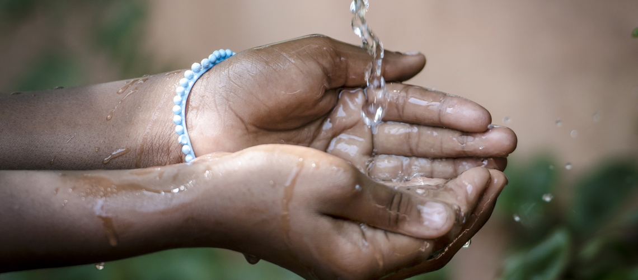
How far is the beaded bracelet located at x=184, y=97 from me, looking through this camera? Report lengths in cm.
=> 25.0 cm
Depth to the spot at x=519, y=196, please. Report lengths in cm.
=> 34.6 cm
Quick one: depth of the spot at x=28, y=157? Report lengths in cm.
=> 23.6 cm
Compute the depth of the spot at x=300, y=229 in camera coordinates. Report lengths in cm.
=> 18.5 cm
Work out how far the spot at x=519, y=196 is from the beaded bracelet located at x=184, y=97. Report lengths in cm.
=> 22.0 cm
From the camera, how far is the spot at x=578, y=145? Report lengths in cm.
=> 35.7 cm
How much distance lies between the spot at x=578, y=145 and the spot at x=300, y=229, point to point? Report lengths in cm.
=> 24.8 cm
